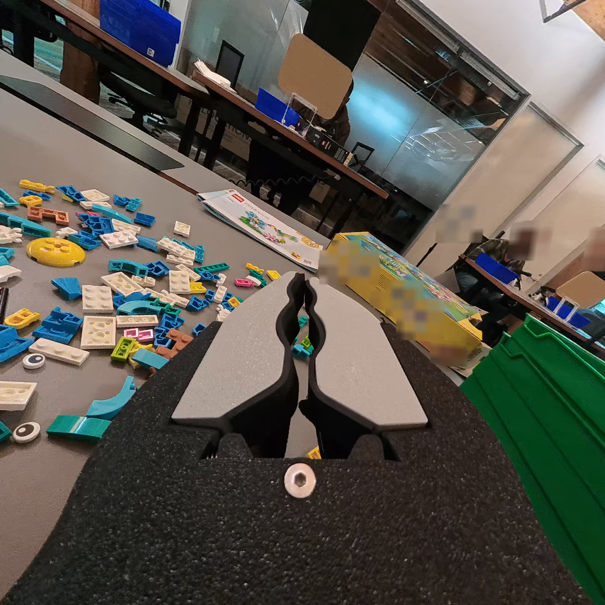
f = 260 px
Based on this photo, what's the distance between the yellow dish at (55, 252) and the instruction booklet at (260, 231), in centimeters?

Taking depth into account, the yellow dish at (55, 252) and the instruction booklet at (260, 231) are 26 centimetres apart.

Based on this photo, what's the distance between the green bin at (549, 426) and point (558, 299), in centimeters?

Taking depth into account, the green bin at (549, 426) and point (558, 299) are 263 centimetres apart.

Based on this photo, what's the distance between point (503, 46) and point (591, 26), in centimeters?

Taking depth into account, point (503, 46) and point (591, 26) are 79 centimetres apart.

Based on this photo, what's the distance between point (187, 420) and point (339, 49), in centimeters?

Taking depth into account, point (187, 420) and point (339, 49) are 170 centimetres apart.

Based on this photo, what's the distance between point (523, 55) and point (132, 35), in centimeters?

Taking depth into account, point (523, 55) and point (132, 35) are 380 centimetres apart.

